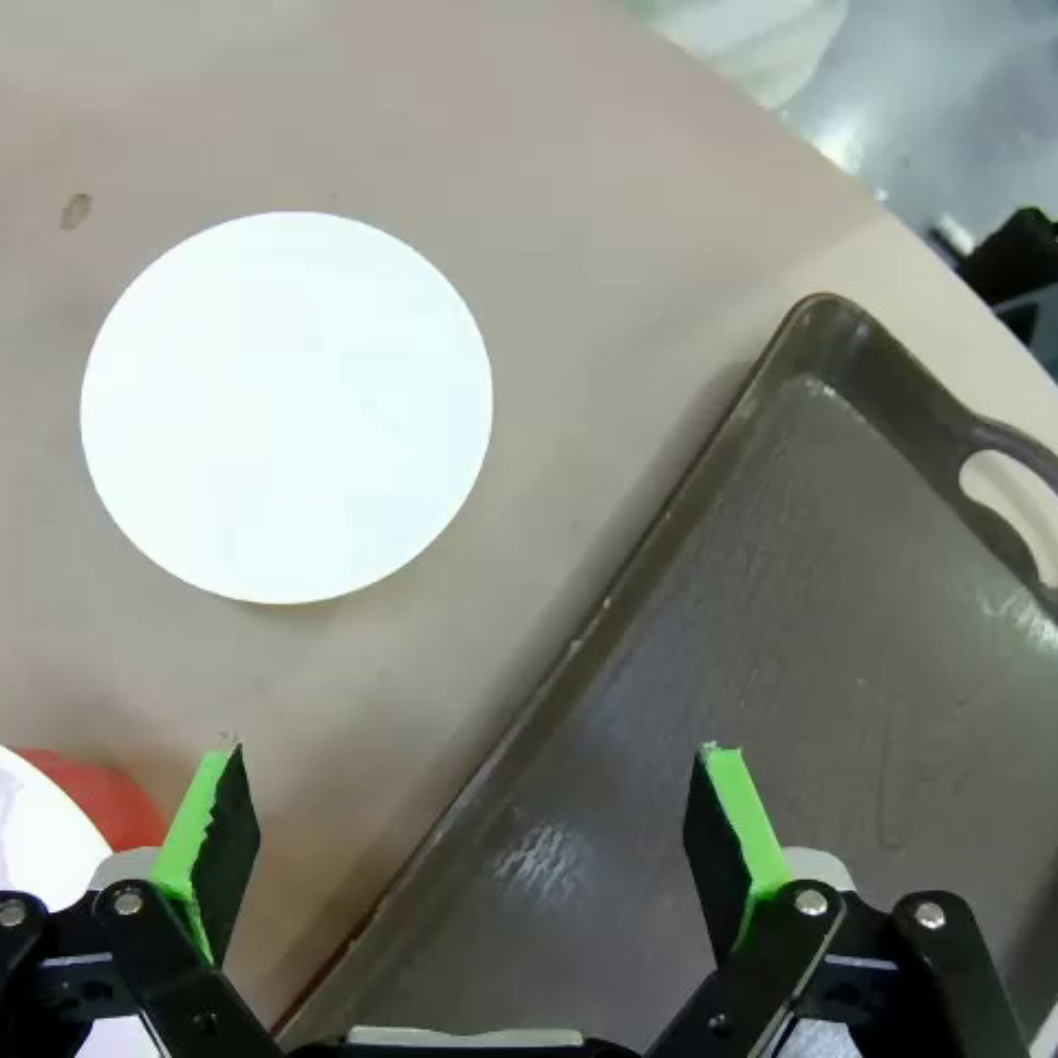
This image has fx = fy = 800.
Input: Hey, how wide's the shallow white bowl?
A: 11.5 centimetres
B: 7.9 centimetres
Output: A
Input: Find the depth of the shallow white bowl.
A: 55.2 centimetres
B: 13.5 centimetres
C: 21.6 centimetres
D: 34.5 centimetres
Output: C
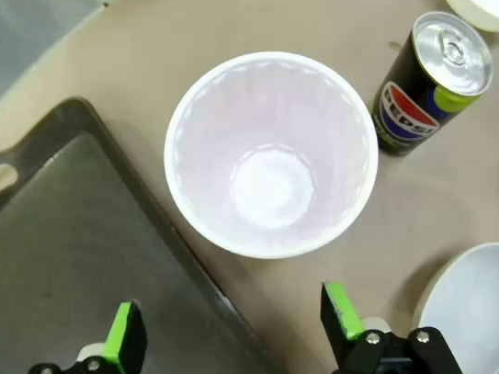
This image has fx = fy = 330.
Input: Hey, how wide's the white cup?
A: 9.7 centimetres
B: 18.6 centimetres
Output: A
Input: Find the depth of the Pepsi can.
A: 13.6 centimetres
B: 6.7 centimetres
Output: A
